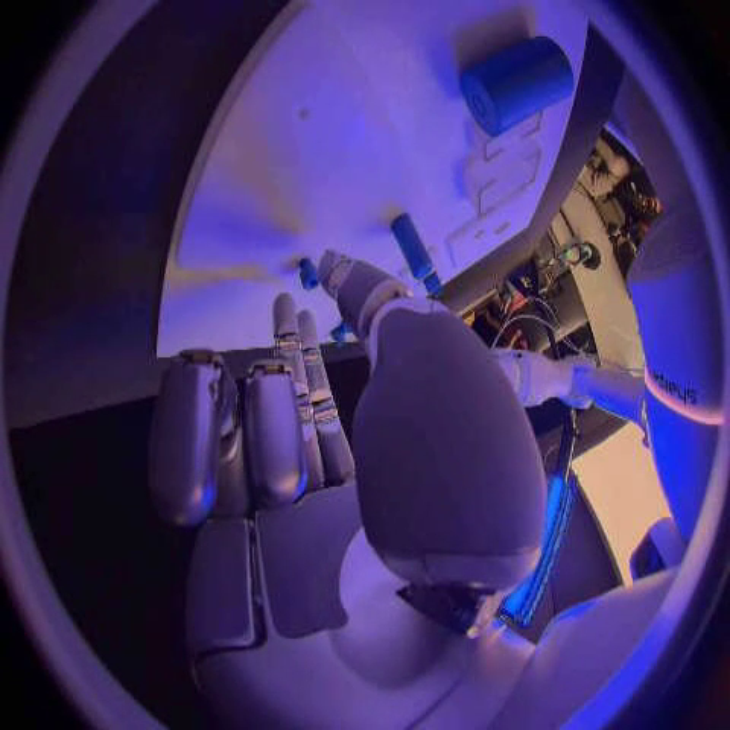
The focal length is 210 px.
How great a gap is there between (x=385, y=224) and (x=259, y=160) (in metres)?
0.107

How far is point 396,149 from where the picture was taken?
0.307 ft

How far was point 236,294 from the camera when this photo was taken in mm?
133

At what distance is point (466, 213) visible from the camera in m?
0.179

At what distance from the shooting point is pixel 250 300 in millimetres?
148

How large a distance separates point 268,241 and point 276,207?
0.021 meters

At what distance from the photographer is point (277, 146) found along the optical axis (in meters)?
0.066

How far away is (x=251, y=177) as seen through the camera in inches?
2.81

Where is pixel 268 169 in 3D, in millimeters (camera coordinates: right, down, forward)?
(-43, -72, 73)

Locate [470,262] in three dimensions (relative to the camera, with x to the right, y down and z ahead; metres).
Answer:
(0.200, -0.148, 0.326)

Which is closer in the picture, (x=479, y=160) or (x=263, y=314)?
(x=479, y=160)

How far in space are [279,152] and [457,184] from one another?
14.3 centimetres

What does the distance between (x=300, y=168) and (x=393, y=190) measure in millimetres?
69

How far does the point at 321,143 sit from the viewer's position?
0.249 ft

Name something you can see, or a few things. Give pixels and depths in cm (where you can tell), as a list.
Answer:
- peg (412, 251): 13.1 cm
- cylinder (517, 84)

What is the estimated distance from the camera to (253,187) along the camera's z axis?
0.251ft

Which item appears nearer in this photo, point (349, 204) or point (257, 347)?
point (349, 204)
